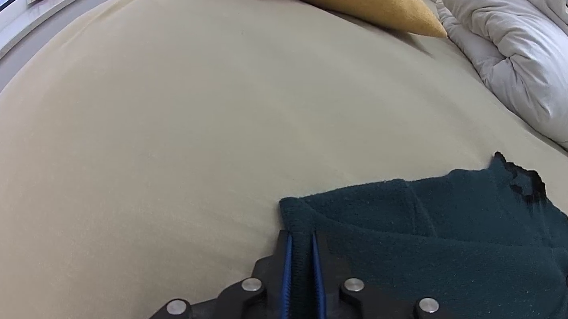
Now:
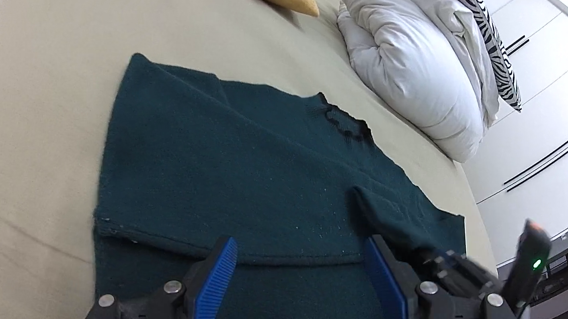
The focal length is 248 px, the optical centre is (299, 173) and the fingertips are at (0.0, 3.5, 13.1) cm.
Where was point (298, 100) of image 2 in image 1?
[486, 175]
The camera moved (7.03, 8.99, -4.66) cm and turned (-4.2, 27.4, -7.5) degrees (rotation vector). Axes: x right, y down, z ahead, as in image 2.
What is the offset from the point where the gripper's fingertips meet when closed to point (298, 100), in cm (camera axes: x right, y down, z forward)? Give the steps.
In image 1: (486, 175)
Lens distortion: too large to triangulate
Depth by eye: about 28.2 cm
Right of the camera: about -0.2 cm
Down from the camera: about -8.6 cm
From the fingertips = (right, down, depth) - fingertips = (-0.2, -8.6, 28.2) - (0.0, 3.5, 13.1) = (-0.2, -12.1, 15.1) cm
Between the fingers? no
